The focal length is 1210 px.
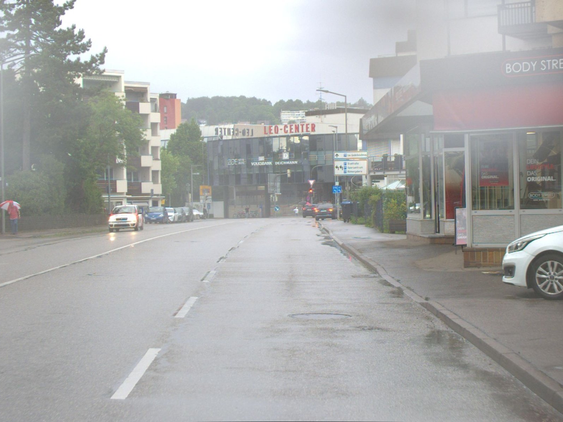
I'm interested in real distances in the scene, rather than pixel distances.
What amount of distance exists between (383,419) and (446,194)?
80.8 ft

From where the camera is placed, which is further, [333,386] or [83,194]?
[83,194]

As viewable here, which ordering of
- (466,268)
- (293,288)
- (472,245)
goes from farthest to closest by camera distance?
(472,245) → (466,268) → (293,288)

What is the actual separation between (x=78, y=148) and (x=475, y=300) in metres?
57.9

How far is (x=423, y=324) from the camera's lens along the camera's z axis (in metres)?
14.0

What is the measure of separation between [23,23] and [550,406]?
207ft

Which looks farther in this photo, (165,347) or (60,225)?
(60,225)

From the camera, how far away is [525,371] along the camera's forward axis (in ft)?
32.1

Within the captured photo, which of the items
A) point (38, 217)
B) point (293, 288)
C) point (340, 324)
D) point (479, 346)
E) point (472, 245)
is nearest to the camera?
point (479, 346)

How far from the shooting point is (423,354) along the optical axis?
11.5 metres

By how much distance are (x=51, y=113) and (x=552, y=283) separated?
55.7m

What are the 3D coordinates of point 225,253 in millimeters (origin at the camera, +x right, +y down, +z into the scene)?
(-1450, 1097, 31389)

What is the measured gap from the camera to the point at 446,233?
3257 cm

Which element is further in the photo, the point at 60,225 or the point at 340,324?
the point at 60,225

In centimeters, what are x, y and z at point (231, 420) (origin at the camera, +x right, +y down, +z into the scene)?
(-34, 142, 822)

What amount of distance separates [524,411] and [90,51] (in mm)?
63007

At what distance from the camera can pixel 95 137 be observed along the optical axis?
72.7m

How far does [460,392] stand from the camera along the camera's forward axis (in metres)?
9.41

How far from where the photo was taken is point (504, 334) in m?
12.3

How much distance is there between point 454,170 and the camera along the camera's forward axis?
30.5 meters

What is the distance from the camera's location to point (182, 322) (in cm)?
1465

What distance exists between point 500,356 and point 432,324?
3.30m

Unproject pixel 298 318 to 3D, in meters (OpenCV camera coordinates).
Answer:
(0.22, 1.34, 15.11)
